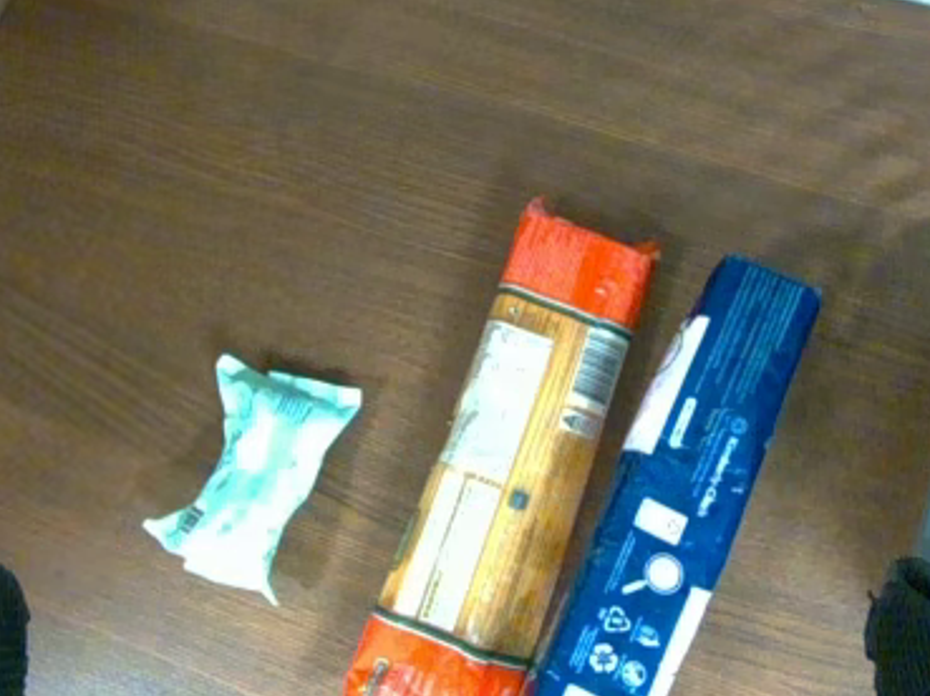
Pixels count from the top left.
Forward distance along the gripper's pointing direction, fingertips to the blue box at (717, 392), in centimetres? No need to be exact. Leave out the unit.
27
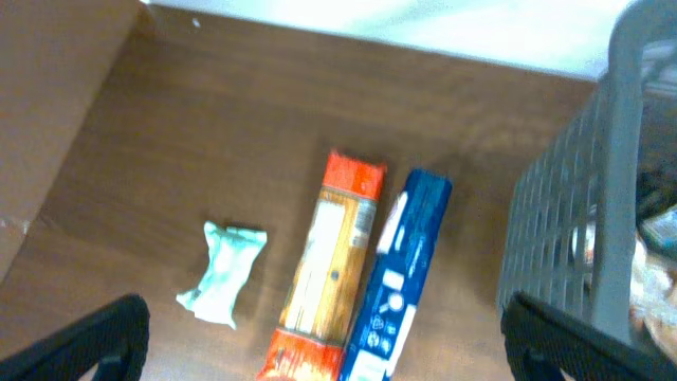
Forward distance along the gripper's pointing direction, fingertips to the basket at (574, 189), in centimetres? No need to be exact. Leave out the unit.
16
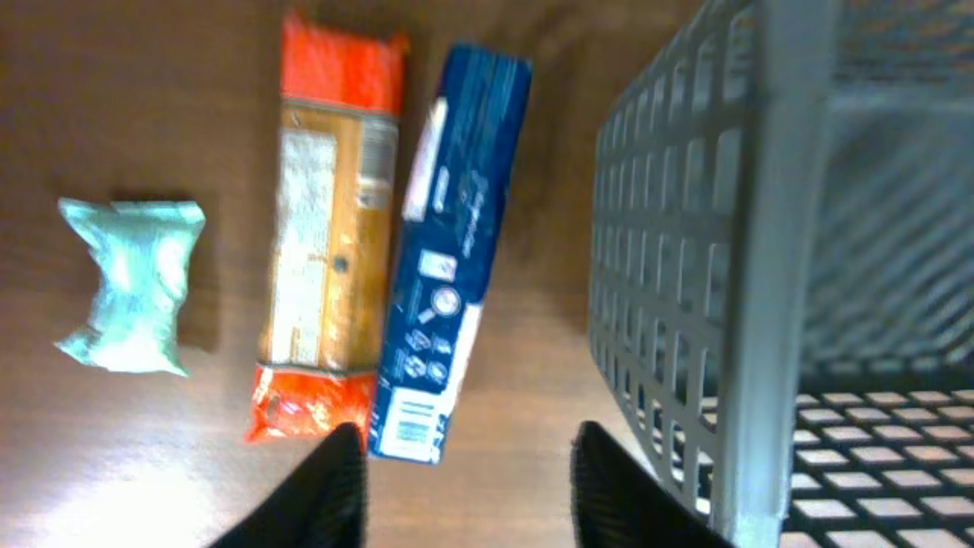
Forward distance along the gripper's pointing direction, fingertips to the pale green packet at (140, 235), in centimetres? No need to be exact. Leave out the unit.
24
